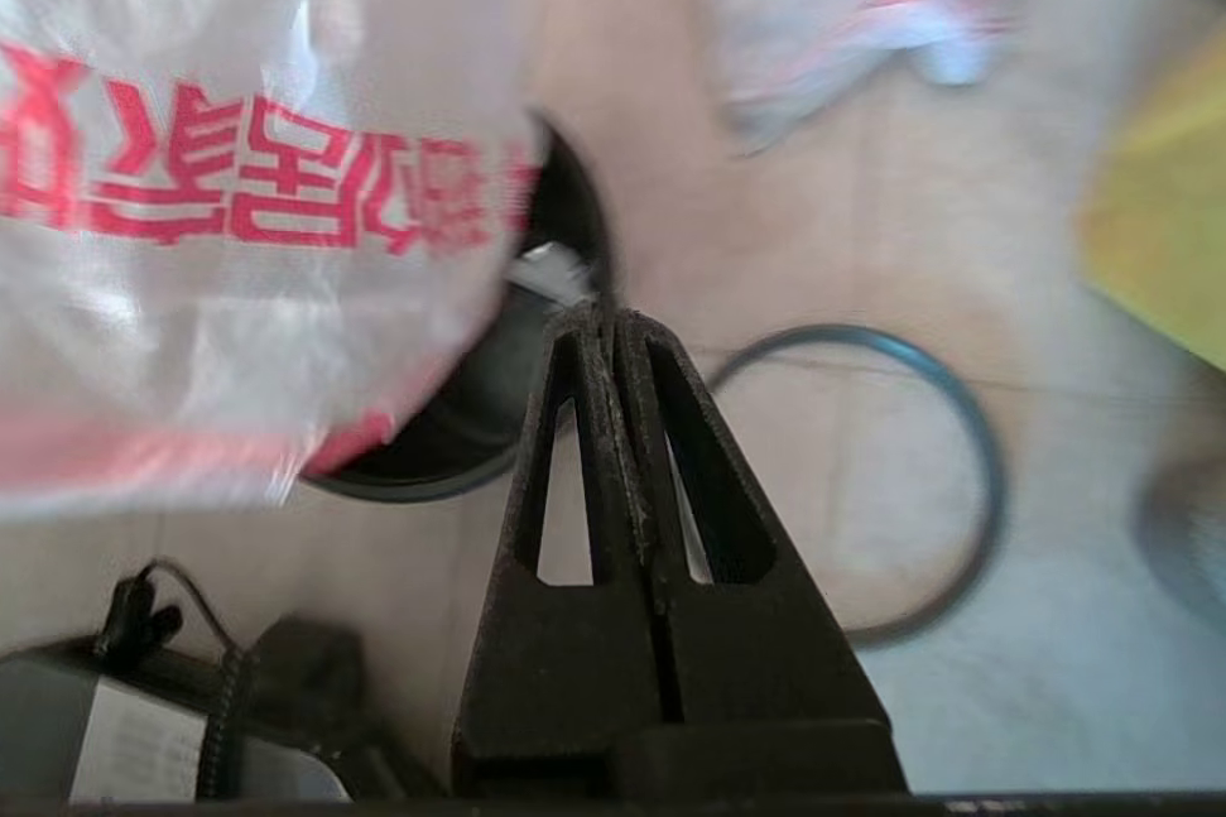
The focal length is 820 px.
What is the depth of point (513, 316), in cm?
69.9
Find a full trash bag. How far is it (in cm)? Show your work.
Pixel: (846, 9)
Edges: (710, 30), (1009, 30)
Apparent size = 1009 − 710 = 299 px
Actual size ≈ 22.6 cm
Depth = focal length × actual size ÷ apparent size = 820 × 22.6 ÷ 299 = 62.0 cm
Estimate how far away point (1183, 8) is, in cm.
62.7
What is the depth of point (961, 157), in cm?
65.4
